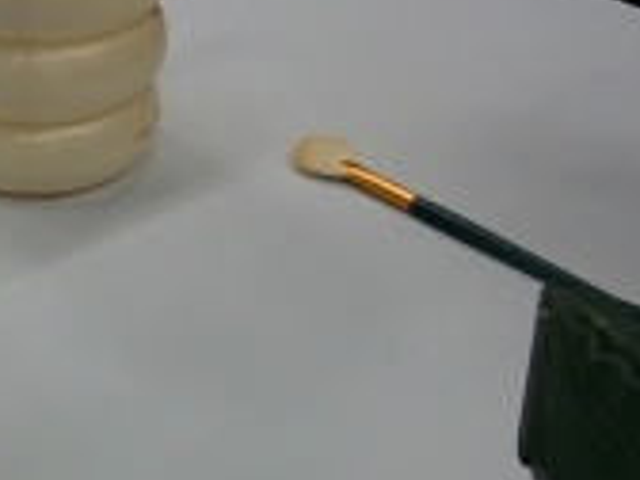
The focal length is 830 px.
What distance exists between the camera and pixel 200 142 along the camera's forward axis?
1.205 ft

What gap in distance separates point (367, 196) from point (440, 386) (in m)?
0.10

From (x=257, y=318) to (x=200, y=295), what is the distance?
22 millimetres

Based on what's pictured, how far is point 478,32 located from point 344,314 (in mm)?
279

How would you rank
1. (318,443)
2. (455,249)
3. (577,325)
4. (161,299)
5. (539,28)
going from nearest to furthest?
1. (577,325)
2. (318,443)
3. (161,299)
4. (455,249)
5. (539,28)

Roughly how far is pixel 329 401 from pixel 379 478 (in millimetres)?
30

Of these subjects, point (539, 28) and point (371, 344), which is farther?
point (539, 28)

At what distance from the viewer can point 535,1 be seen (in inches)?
22.49

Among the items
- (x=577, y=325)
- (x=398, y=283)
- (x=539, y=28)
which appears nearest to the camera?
(x=577, y=325)

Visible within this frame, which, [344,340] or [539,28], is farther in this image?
[539,28]

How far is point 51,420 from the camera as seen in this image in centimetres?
23.1

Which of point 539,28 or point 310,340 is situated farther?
point 539,28

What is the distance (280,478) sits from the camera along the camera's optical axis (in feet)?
0.77

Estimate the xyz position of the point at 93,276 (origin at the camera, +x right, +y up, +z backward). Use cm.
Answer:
(-8.0, -1.3, -28.4)

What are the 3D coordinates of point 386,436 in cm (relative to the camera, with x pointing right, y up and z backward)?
(1.9, -6.0, -25.7)

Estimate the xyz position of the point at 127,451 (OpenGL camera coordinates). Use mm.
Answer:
(-55, -61, -230)

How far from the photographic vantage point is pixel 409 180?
1.228ft

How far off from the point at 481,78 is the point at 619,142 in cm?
7.7

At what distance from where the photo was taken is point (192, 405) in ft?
0.81

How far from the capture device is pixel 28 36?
26.7 centimetres

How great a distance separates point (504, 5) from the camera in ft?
1.84

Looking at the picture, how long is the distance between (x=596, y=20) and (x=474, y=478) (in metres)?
0.39

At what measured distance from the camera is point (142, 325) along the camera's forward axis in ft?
0.89
